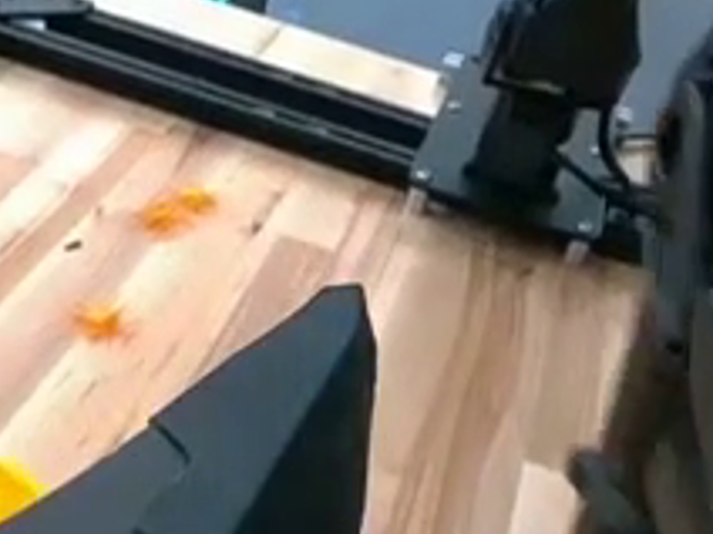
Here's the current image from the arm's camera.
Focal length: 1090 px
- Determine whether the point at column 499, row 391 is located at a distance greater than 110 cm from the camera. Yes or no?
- no
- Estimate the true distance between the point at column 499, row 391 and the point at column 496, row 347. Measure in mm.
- 35 mm
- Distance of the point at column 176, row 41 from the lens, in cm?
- 78.0 cm
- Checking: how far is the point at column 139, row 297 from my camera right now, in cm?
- 57.9 cm
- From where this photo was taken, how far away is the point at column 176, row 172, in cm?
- 67.6 cm
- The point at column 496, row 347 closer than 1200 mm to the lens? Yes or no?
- yes
